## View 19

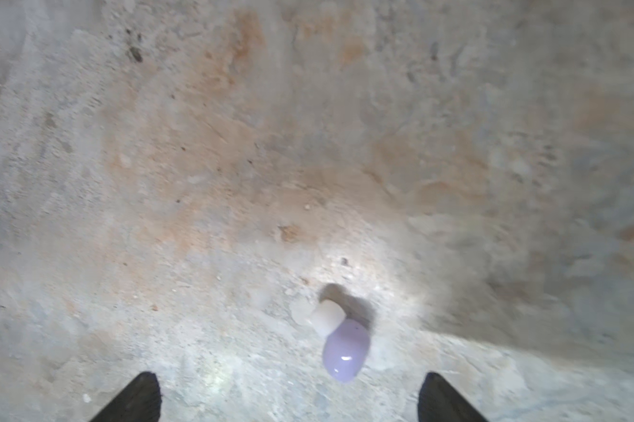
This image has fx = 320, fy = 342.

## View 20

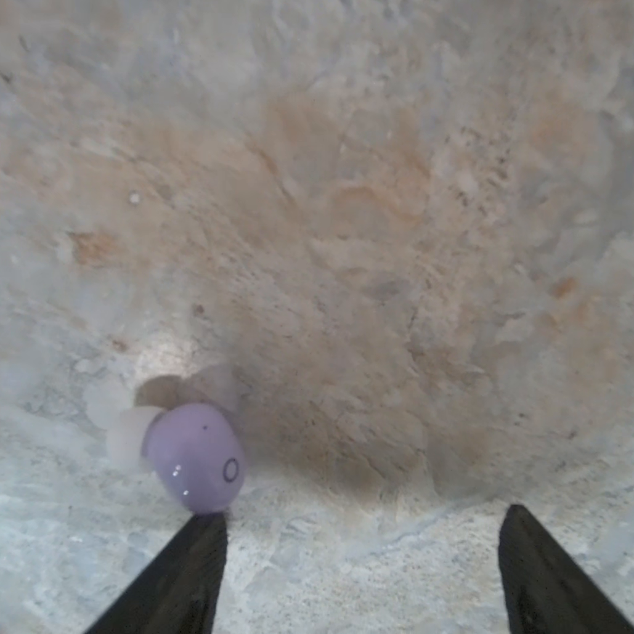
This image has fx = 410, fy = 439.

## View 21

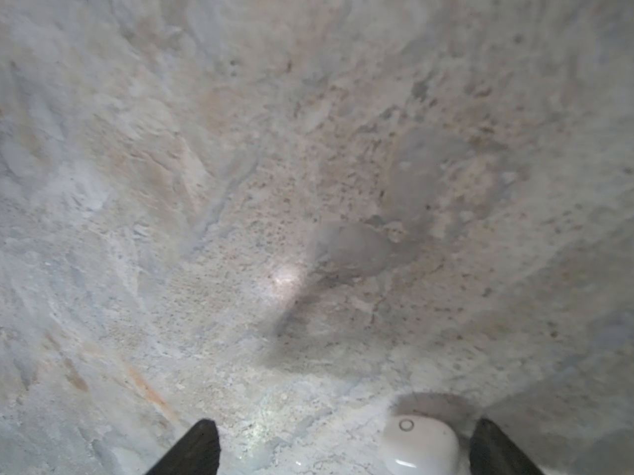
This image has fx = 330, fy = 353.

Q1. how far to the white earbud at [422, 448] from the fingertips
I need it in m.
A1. approximately 0.025 m

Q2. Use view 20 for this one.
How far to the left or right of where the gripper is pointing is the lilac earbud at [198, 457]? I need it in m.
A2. left: 0.032 m

